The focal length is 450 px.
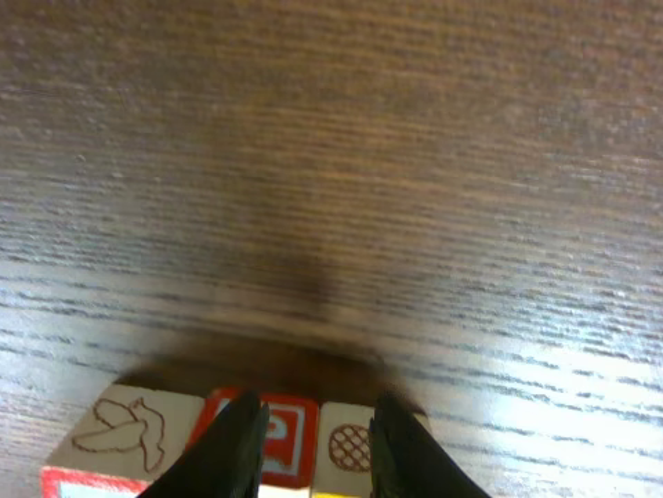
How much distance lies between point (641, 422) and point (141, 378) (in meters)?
0.14

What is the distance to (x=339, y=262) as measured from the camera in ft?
0.36

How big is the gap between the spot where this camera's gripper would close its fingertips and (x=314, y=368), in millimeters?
26

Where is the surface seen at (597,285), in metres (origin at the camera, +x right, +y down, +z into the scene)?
(0.064, 0.009, 0.109)

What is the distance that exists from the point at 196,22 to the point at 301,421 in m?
0.10

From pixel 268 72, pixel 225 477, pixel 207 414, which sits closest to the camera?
pixel 225 477

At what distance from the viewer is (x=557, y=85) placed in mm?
95

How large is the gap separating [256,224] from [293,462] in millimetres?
57

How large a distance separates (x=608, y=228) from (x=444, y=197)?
0.126ft

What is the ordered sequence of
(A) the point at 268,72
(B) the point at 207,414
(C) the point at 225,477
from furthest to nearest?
(B) the point at 207,414 > (A) the point at 268,72 > (C) the point at 225,477

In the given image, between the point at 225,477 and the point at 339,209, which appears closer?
the point at 225,477

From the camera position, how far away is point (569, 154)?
0.326 ft

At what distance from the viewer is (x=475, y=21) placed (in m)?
0.09

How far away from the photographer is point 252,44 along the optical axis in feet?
0.31

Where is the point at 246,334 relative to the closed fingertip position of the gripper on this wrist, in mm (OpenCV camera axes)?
(-18, -12, 23)

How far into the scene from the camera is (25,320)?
0.12 metres

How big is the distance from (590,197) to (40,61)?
12.7cm

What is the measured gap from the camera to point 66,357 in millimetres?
123

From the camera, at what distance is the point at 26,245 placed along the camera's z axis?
4.41 inches

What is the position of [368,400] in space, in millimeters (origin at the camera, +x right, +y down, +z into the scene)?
(10, 41, 123)

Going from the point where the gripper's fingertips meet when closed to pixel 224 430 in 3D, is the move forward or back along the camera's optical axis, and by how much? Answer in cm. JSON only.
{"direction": "back", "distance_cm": 2.2}

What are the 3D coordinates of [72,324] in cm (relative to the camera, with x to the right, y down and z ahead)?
(-7.1, 2.1, 11.9)

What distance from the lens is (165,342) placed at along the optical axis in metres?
0.12

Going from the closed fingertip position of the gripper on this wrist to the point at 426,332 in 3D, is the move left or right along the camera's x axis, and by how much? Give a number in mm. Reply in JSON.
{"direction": "right", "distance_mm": 28}

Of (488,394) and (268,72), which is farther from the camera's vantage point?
(488,394)

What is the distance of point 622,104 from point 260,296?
92 mm

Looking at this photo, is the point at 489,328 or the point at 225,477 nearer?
the point at 225,477
